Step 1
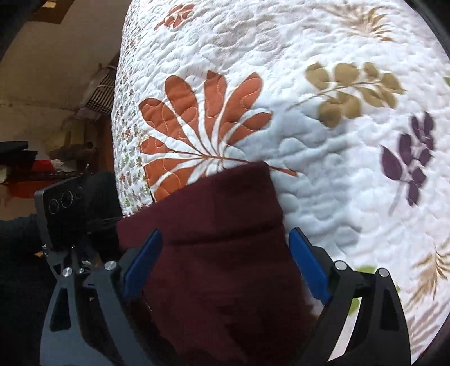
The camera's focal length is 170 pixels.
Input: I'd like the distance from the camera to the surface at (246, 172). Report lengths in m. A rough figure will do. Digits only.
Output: 0.12
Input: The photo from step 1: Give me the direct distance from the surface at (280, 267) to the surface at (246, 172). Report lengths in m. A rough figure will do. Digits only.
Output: 0.08
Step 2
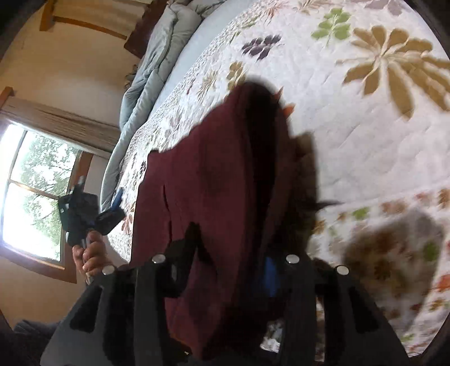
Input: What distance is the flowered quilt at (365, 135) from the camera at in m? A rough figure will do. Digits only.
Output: 0.08
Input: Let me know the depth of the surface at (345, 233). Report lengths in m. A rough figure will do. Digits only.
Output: 0.09
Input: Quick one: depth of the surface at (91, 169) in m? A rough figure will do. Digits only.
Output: 1.42
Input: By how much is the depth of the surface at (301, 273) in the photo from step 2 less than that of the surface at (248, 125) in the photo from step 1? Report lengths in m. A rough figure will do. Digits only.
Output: 0.06
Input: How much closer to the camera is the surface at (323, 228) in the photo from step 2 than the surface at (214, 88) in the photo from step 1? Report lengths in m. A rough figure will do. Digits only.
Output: 0.04
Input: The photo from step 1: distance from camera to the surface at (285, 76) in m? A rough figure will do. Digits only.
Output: 0.11
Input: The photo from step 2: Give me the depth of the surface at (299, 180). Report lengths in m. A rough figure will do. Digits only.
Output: 0.12
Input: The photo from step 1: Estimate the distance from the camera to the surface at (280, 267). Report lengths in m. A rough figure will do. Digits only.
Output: 0.12
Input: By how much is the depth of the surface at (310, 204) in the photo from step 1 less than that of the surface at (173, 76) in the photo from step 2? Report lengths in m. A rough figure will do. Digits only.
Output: 0.67
